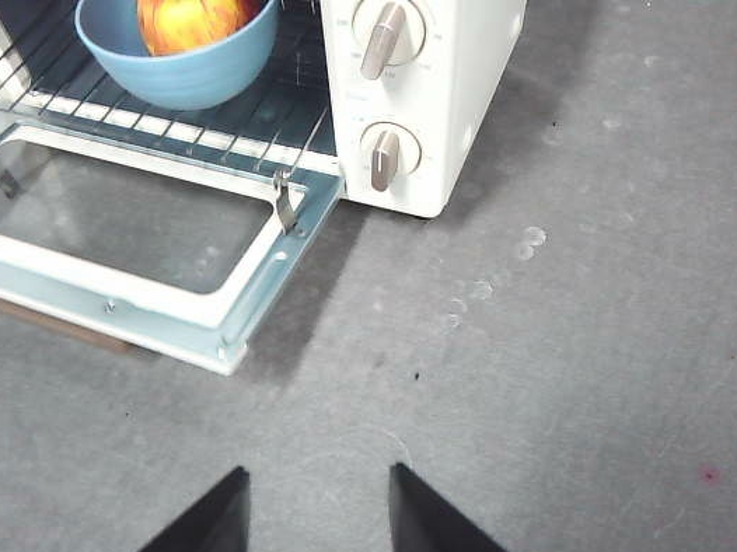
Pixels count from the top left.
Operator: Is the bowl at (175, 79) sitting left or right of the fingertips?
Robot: left
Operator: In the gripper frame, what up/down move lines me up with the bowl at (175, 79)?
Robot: 77 mm up
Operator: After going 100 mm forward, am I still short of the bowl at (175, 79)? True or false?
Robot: true
